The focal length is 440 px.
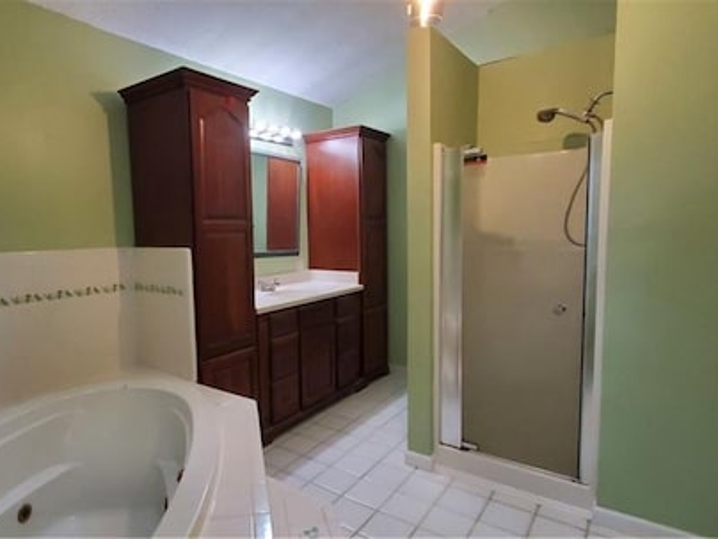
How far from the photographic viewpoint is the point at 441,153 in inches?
90.5

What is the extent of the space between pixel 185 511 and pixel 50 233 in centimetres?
156

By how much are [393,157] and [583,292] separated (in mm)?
2020

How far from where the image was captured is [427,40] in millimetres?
2217

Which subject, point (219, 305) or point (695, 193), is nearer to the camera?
point (695, 193)

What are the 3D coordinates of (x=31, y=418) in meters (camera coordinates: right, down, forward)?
(-1.38, 0.63, 1.65)

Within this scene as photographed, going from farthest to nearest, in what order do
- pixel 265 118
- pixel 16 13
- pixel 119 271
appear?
1. pixel 265 118
2. pixel 119 271
3. pixel 16 13

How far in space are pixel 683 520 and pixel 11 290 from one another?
294 centimetres

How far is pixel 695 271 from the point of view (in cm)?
184

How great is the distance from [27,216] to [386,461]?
220cm

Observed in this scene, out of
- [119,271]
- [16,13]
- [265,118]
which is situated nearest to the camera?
[16,13]

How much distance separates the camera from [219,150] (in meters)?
2.15

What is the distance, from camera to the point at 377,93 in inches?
146

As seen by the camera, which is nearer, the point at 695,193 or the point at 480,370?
the point at 695,193

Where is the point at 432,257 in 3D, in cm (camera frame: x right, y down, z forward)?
(35, -6, 233)

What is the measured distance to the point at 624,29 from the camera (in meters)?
1.87

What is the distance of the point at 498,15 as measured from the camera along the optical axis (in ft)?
10.6

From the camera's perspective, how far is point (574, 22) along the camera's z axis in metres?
2.98

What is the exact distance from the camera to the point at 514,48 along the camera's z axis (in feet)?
10.5

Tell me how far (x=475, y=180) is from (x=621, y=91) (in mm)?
664

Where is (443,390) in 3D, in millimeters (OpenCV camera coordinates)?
(418, 634, 2401)

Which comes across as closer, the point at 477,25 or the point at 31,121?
the point at 31,121

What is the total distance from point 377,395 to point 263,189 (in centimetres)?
177
